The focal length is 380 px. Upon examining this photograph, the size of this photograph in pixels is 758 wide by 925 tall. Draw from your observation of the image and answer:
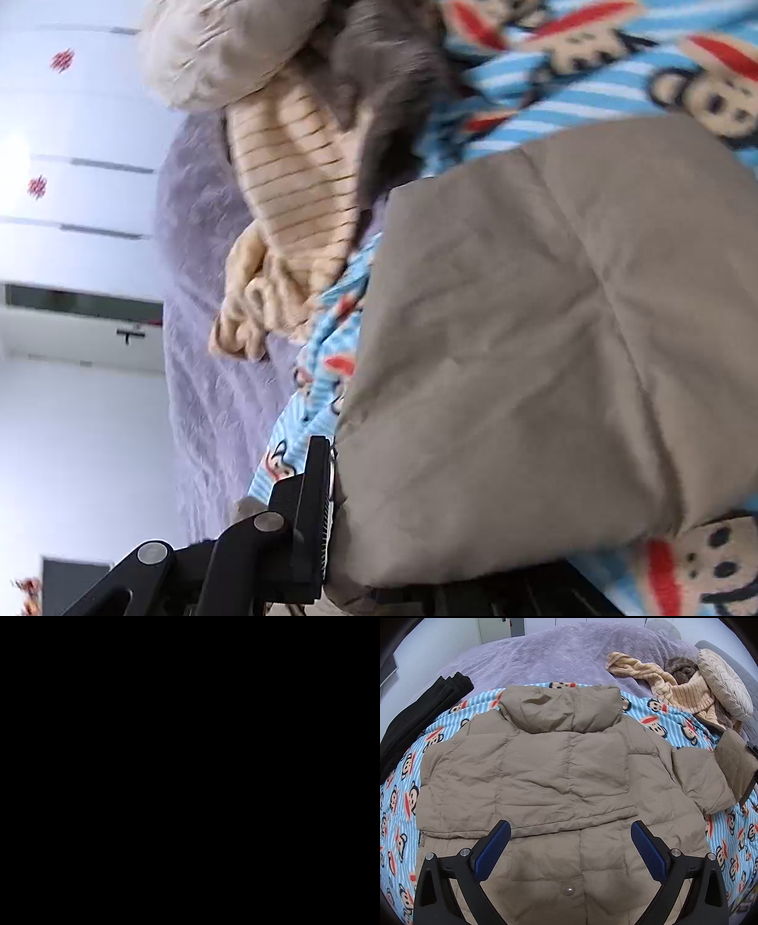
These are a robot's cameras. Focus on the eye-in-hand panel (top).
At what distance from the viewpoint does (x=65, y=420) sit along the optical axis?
1825 mm

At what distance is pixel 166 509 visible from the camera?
169.9 centimetres

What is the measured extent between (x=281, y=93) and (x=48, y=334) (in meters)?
2.736

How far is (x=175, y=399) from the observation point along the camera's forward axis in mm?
780

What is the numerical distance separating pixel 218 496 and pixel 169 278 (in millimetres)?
450

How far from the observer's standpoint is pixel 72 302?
185.4 cm

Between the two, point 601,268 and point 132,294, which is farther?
point 132,294

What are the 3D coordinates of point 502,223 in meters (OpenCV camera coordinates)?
(0.039, -0.028, 0.114)

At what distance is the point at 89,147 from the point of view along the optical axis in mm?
1484

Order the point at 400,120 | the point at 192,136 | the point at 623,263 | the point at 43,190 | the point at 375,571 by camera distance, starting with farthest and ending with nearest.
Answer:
1. the point at 43,190
2. the point at 192,136
3. the point at 400,120
4. the point at 623,263
5. the point at 375,571

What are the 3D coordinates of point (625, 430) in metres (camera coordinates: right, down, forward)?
(0.054, 0.024, 0.065)

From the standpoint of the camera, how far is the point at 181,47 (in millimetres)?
280

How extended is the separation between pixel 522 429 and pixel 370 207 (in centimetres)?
32.9

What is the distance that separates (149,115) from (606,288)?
217.4 centimetres

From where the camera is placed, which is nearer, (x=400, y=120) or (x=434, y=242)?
(x=434, y=242)

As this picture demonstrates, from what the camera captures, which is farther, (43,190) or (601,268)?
(43,190)

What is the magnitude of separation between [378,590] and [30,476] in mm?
2609

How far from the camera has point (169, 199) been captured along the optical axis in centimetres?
54.9

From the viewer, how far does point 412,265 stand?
11.7 centimetres

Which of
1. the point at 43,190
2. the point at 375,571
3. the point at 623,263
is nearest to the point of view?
the point at 375,571

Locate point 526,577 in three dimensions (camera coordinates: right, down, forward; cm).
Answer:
(2.8, 4.7, 5.2)

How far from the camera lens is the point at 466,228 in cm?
11.8

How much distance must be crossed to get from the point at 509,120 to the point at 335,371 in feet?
0.886
